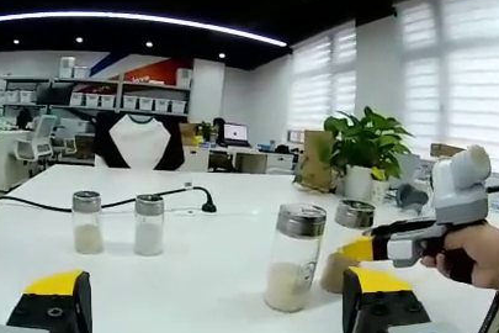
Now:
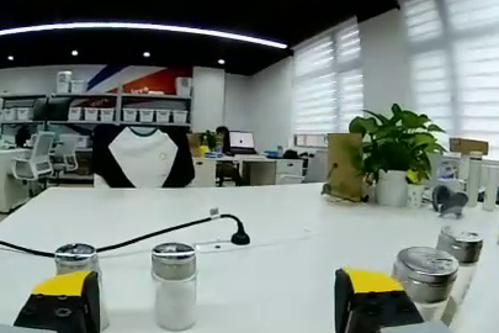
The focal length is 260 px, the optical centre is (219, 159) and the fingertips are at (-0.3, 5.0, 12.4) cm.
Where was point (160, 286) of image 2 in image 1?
[139, 225]
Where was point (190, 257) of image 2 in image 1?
[161, 201]
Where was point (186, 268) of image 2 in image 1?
[157, 208]
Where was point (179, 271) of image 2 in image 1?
[152, 210]
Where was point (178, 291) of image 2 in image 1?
[152, 227]
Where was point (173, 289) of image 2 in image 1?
[148, 225]
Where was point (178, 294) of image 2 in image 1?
[152, 228]
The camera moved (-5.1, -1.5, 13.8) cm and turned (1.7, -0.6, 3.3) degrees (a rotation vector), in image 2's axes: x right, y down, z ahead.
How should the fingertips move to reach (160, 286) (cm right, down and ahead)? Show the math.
Same point in image 1: (139, 225)
Lens distortion: too large to triangulate
Depth by eye ≈ 22.3 cm
Right of the camera ≈ -5.7 cm
Down from the camera ≈ 12.2 cm
From the fingertips = (right, down, depth) - fingertips = (-5.7, 12.2, 22.3) - (-0.3, 5.0, 12.4) = (-5.4, 7.2, 9.9) cm
If I closed now, would that point be between the fingertips? no
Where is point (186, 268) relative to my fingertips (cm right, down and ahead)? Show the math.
Same point in image 1: (157, 208)
Lens distortion: too large to triangulate
Depth by eye ≈ 22.6 cm
Right of the camera ≈ -3.1 cm
Down from the camera ≈ 10.1 cm
From the fingertips = (right, down, depth) - fingertips = (-3.1, 10.1, 22.6) - (-0.3, 5.0, 12.4) = (-2.8, 5.1, 10.2) cm
If I closed now, would that point be between the fingertips? no
